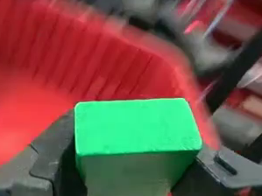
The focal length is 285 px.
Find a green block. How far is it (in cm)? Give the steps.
Location: (135, 130)
Edge pixels: (76, 165), (193, 160)
Size in the image = sqrt((193 - 76)**2 + (165 - 160)**2) = 117 px
Actual size ~ 3.1 cm
Distance = focal length * actual size / size in the image = 285 * 3.1 / 117 = 7.6 cm
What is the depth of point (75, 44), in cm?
59.8
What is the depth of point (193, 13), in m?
2.545
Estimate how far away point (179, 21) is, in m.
1.334
